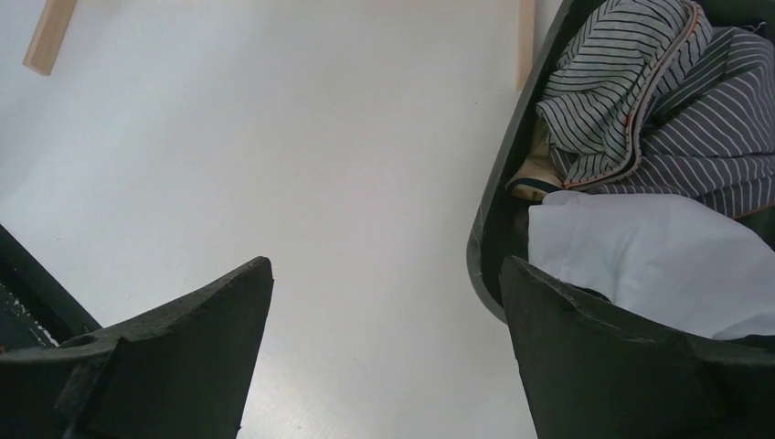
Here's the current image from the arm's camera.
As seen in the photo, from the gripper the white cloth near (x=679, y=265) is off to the right.
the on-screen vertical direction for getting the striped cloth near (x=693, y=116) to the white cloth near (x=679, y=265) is down
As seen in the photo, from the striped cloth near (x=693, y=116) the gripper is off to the left.
